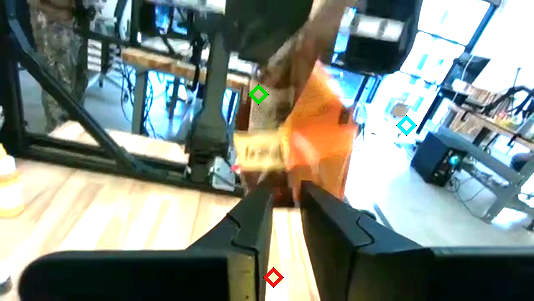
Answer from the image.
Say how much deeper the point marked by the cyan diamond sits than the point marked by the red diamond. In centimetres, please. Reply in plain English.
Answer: Relative to the camera, the point marked by the cyan diamond is deeper than the point marked by the red diamond by 406.1cm.
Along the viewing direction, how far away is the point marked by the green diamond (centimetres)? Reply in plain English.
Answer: Looking through the camera, the point marked by the green diamond is about 9.9cm away.
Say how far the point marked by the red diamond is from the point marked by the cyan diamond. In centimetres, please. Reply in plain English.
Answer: As the crow flies, the point marked by the red diamond to the point marked by the cyan diamond is 472.8cm.
